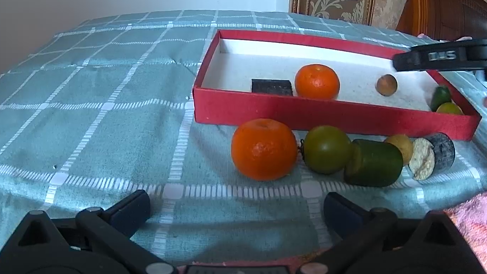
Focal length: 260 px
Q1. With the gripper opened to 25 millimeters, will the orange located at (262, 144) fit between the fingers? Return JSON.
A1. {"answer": false}

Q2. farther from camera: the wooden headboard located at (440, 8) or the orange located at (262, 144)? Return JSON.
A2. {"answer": "wooden headboard"}

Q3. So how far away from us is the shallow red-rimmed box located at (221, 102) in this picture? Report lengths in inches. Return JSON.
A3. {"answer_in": 8.2}

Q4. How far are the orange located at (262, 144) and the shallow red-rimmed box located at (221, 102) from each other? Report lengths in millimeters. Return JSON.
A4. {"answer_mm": 65}

